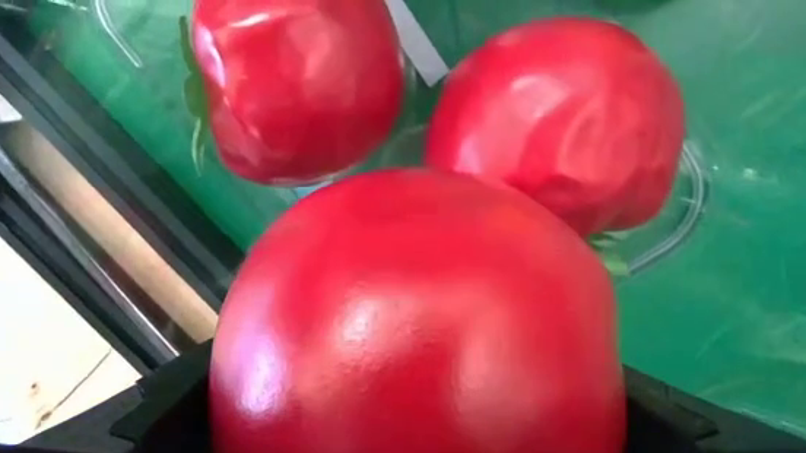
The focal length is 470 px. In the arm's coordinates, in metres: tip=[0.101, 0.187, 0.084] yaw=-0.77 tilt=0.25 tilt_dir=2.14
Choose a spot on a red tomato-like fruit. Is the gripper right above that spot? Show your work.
Red tomato-like fruit: at (418, 385)
Going straight down, the gripper lands at: (391, 349)
Error right in the picture ≈ 0.010 m
Error up in the picture ≈ 0.020 m, ignoring height (the point only appears below the landing spot because of the viewpoint)
Picture right, in the arm's axes = (cos(yaw), sin(yaw)) = (cos(-0.77), sin(-0.77)) = (0.718, -0.696)
Picture up, in the arm's axes = (-sin(yaw), cos(yaw)) = (0.696, 0.718)
Move = error right × picture right + error up × picture up = 0.010 × (0.718, -0.696) + 0.020 × (0.696, 0.718) = (0.021, 0.007) m
New position = tip + move = (0.101, 0.187) + (0.021, 0.007) = (0.122, 0.194) m
Distance to move = √(0.021² + 0.007²) = 0.022 m
Lined up (within 0.02 m)? 0.022 ≥ 0.02, so no
